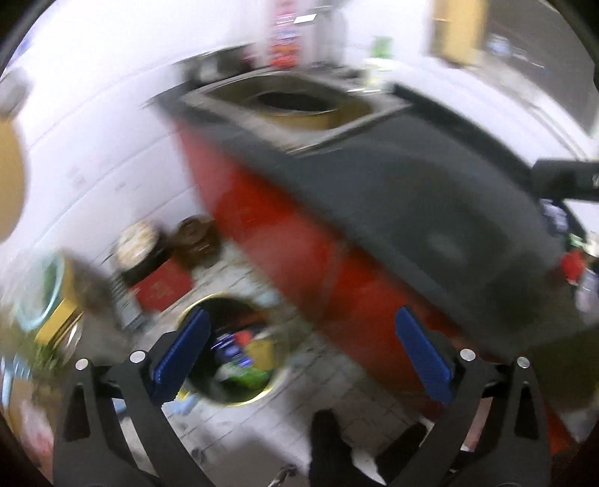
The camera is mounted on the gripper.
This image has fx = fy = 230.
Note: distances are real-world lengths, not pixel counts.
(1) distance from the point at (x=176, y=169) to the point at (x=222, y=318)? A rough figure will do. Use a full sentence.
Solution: The point at (x=176, y=169) and the point at (x=222, y=318) sit about 0.68 meters from each other.
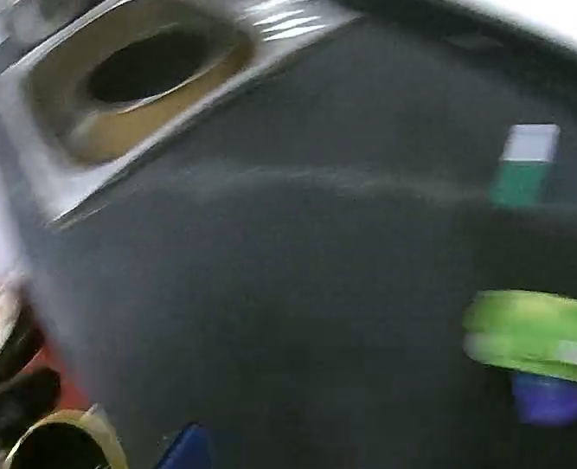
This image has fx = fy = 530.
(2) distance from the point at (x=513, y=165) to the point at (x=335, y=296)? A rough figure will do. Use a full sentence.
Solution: The point at (x=513, y=165) and the point at (x=335, y=296) sit about 0.19 meters from each other.
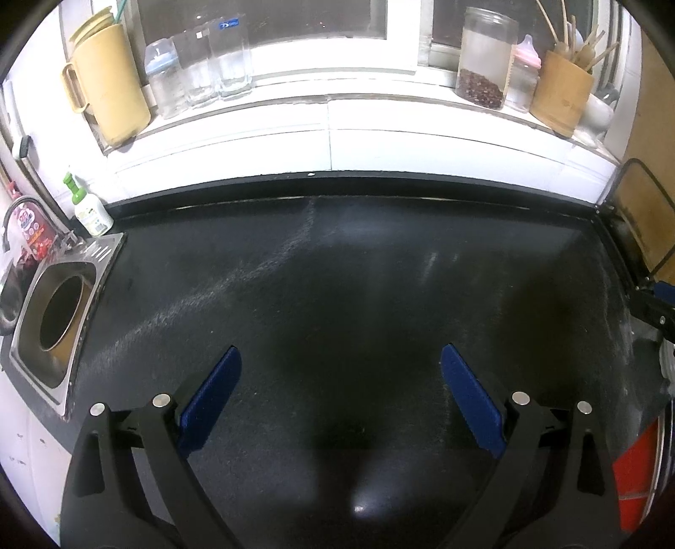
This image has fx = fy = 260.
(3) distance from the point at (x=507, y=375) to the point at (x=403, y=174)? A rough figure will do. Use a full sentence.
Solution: The point at (x=507, y=375) and the point at (x=403, y=174) sit about 0.33 meters from each other.
